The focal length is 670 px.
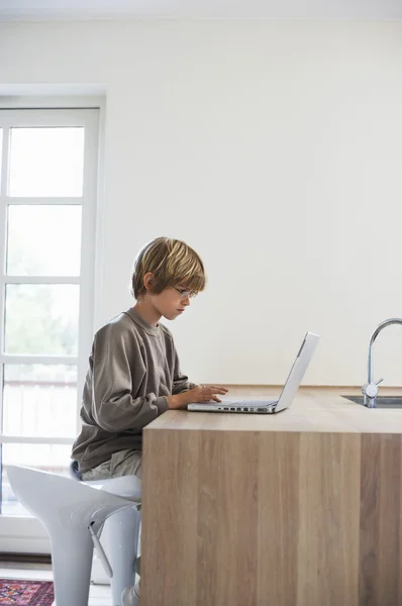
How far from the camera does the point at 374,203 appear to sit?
256 cm

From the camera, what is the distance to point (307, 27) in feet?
8.55

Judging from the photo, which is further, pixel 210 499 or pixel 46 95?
pixel 46 95

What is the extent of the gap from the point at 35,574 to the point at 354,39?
2.38 metres

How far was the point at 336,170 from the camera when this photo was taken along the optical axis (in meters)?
2.57

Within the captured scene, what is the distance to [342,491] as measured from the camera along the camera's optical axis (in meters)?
1.28

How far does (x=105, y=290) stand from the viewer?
2.56 m

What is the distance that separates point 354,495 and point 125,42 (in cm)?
204

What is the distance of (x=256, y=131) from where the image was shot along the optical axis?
8.50ft

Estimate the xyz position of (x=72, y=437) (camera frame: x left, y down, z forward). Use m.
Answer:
(0.53, 0.55, 2.73)

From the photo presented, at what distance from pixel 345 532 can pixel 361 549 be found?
4 centimetres

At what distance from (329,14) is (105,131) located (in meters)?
0.98

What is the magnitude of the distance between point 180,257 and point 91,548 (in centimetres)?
75

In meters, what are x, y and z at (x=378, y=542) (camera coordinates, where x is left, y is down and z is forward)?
(-0.34, 0.45, 1.27)

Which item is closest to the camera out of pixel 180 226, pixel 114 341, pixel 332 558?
pixel 332 558

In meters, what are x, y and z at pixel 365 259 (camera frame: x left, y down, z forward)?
(-0.63, -0.17, 2.55)

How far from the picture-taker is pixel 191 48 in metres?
2.62

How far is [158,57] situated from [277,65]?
468 millimetres

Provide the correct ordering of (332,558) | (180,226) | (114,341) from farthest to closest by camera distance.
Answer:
(180,226), (114,341), (332,558)

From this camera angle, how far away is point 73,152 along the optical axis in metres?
2.81

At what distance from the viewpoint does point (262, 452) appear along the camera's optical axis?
129 centimetres

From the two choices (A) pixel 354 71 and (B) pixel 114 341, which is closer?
(B) pixel 114 341

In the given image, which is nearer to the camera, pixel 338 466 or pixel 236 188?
pixel 338 466
